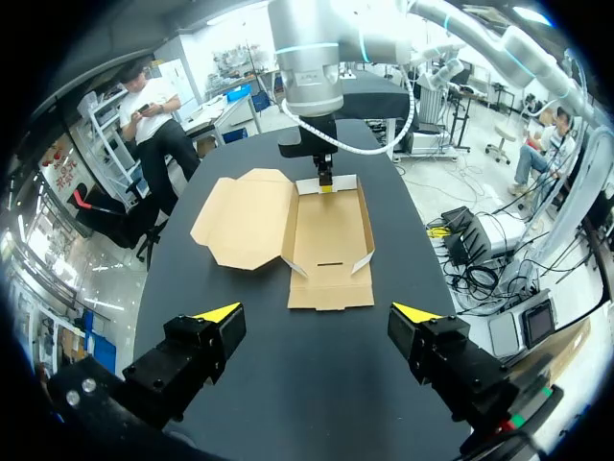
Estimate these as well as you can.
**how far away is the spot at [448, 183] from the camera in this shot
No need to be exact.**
roughly 143 cm

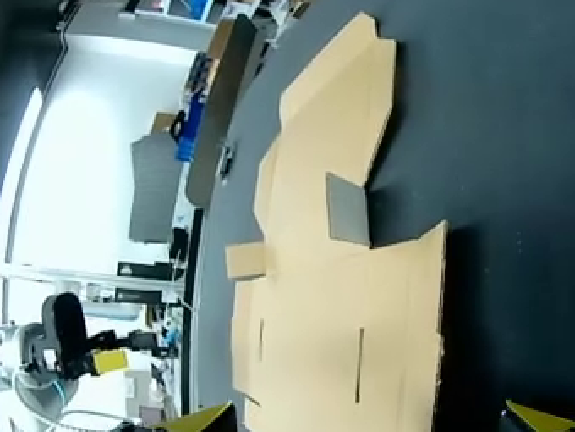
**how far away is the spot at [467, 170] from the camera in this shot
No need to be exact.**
roughly 15 cm

